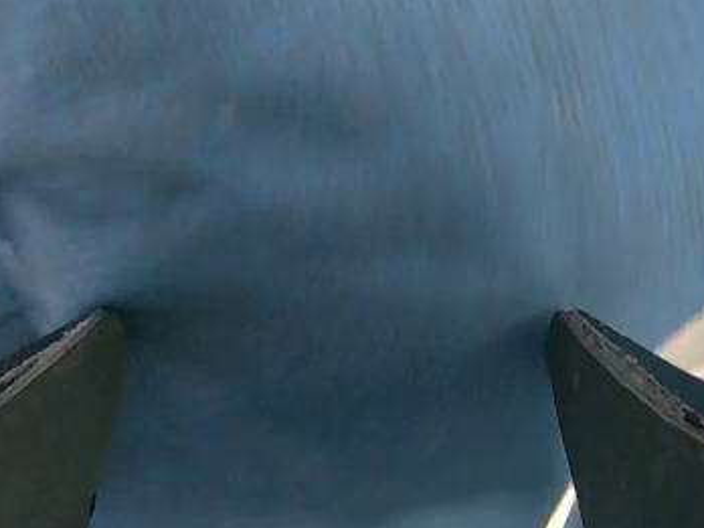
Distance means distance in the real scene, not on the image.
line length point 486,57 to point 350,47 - 2.8 cm
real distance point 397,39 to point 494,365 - 7.5 cm
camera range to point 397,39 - 15.4 cm
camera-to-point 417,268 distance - 16.9 cm
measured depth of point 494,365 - 18.0 cm
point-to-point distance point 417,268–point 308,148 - 3.4 cm
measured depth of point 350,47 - 15.2 cm
